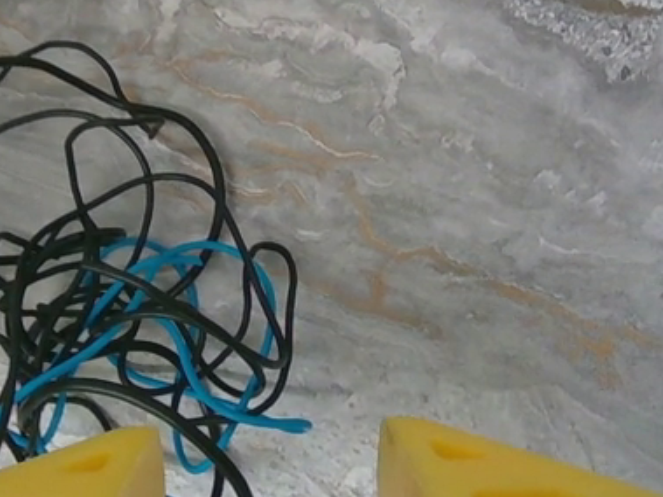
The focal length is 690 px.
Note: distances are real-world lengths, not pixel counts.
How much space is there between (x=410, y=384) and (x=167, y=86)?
0.326 feet

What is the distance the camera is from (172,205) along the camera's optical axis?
17.7 cm

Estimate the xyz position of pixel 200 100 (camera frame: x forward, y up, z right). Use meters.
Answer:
(0.178, 0.040, -0.035)

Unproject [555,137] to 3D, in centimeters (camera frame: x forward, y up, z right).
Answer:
(16.6, 2.6, 5.3)

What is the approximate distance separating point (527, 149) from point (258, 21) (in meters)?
0.076

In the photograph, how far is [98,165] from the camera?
18.1cm

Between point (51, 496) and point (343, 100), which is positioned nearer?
point (51, 496)

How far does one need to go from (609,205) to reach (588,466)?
5.8 cm

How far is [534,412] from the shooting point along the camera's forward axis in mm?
163

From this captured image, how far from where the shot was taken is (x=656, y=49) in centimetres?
16.4

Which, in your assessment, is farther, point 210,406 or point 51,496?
point 210,406

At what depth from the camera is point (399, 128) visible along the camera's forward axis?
0.560ft

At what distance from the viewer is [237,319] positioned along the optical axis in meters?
0.173

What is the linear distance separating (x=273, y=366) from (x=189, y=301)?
0.093ft

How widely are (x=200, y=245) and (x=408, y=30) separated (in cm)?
7.6

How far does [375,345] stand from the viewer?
16.8 centimetres

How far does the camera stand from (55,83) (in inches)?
7.26

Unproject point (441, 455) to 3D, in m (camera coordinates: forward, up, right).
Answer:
(0.084, -0.024, 0.013)

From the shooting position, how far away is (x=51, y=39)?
18.6 centimetres

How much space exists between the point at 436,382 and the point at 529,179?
5.3cm

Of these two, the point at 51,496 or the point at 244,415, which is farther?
the point at 244,415
